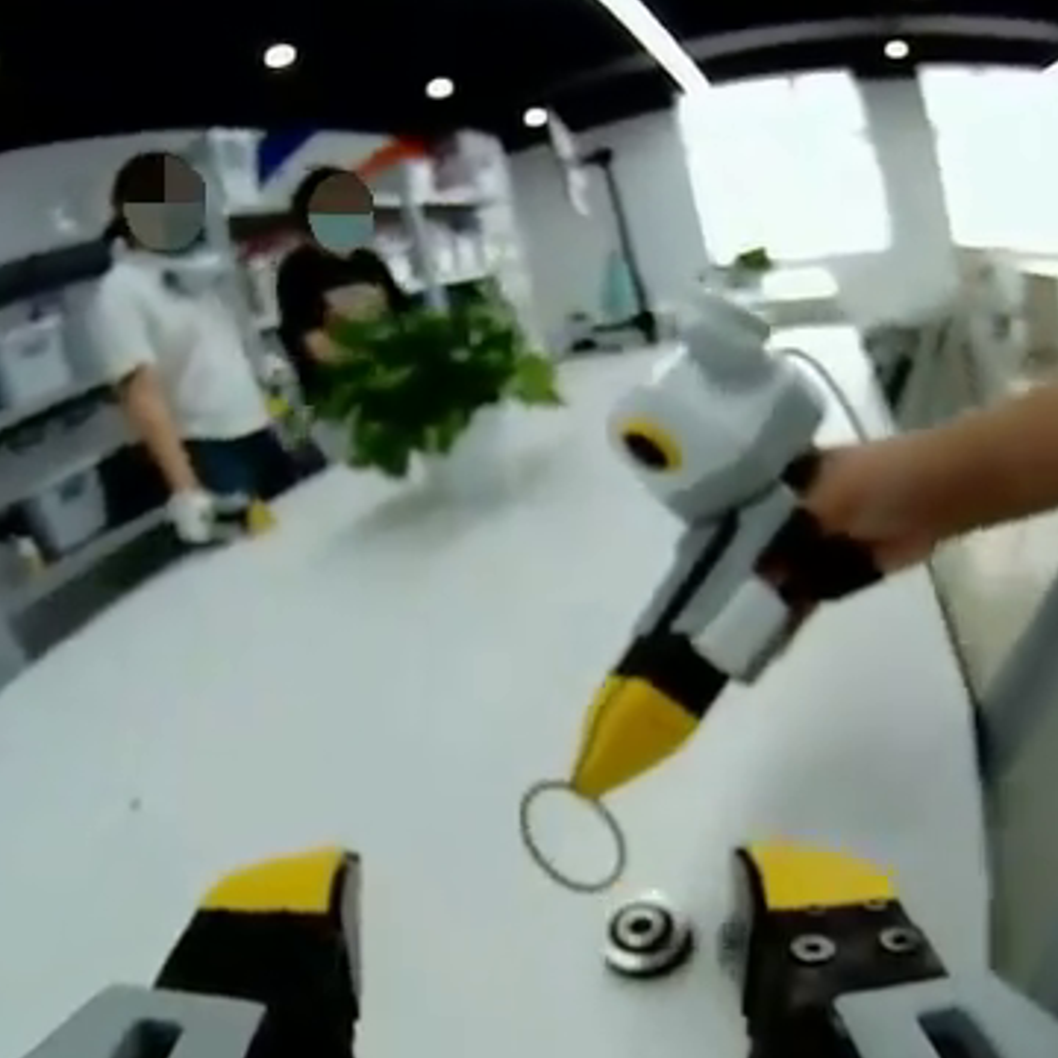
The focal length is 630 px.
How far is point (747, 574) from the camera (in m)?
0.206
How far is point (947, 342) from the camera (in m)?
0.888
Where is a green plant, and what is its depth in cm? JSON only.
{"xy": [424, 371], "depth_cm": 79.1}
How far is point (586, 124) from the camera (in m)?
4.379
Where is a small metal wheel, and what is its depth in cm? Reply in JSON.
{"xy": [645, 936], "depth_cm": 24.0}
